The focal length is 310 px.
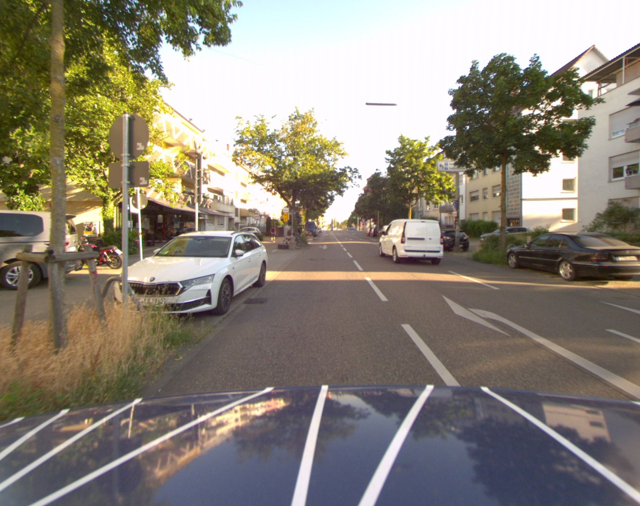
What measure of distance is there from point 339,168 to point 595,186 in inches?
715

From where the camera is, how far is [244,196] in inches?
1978

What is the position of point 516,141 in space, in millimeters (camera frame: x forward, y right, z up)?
(10905, 7131, 4066)

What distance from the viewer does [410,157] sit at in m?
27.6

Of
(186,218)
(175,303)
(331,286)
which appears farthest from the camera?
(186,218)

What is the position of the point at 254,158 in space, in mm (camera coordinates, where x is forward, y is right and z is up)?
(23384, -5046, 7218)

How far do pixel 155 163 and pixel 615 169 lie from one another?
31.5m

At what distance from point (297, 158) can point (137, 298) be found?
20979 millimetres

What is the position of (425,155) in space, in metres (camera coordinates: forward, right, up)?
(27.33, 9.51, 8.78)

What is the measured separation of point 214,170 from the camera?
37.9m

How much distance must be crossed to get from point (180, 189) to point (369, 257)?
1941 centimetres

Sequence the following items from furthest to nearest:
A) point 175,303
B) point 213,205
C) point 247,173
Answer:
point 247,173, point 213,205, point 175,303

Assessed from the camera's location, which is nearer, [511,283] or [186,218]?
[511,283]

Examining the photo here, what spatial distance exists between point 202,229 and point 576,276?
33.7 metres

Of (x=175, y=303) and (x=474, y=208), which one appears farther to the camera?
(x=474, y=208)

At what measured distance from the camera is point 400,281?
351 inches

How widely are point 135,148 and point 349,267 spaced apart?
9435 mm

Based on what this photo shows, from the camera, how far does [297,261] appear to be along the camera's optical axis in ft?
48.8

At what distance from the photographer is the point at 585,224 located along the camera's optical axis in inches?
871

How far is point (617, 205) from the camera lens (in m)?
18.4

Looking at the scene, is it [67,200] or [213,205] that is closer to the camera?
[67,200]

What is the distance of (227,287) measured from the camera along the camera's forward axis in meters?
5.79

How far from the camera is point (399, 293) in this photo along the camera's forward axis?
753 cm
